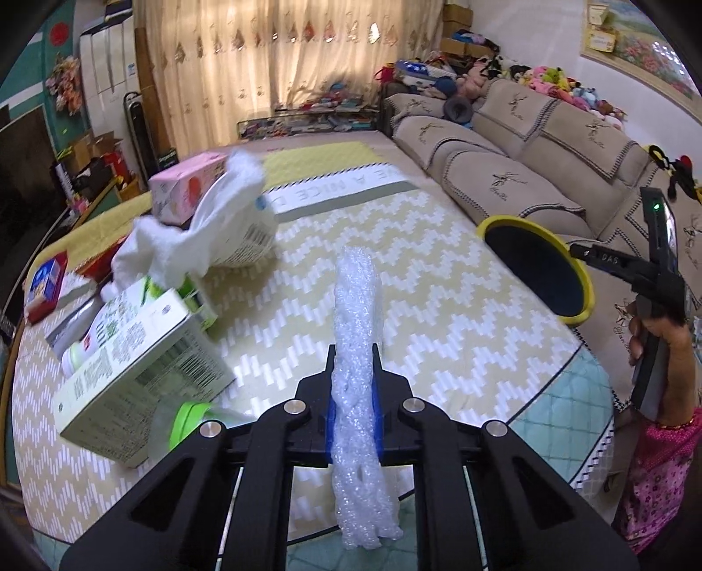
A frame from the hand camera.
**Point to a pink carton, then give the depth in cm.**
189,191, 22 cm

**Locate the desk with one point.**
439,308

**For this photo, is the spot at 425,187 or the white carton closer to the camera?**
The white carton.

